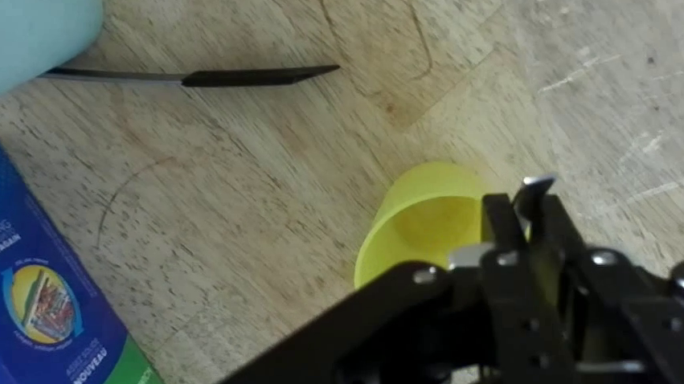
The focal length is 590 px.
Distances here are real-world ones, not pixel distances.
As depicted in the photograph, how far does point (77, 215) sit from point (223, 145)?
0.286 feet

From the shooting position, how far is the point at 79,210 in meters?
0.33

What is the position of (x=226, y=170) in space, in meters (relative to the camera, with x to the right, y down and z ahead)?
(-0.059, -0.011, 0.313)

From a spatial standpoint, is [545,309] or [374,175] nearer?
[545,309]

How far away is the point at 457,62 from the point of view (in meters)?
0.28

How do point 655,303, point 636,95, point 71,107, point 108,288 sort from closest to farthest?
point 655,303, point 636,95, point 71,107, point 108,288

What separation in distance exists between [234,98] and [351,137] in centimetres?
6.1

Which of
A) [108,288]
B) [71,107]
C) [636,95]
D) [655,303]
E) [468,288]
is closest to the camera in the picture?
[655,303]

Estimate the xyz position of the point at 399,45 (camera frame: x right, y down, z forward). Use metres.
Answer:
(0.028, -0.072, 0.284)

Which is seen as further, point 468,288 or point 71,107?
point 71,107

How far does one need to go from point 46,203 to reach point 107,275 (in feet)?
0.16

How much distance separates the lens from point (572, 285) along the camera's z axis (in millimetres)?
125

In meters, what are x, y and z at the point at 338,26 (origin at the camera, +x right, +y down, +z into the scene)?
(-0.001, -0.080, 0.284)

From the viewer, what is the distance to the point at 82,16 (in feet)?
0.88

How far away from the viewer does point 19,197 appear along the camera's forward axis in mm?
314

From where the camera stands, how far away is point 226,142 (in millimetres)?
308

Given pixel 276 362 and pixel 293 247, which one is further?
pixel 293 247

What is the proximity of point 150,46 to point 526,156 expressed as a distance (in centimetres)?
19.4

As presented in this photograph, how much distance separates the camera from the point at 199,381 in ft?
1.16

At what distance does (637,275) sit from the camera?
11.7 centimetres

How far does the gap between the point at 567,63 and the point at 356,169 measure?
4.67 inches

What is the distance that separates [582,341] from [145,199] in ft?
0.83

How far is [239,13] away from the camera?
28.6 centimetres
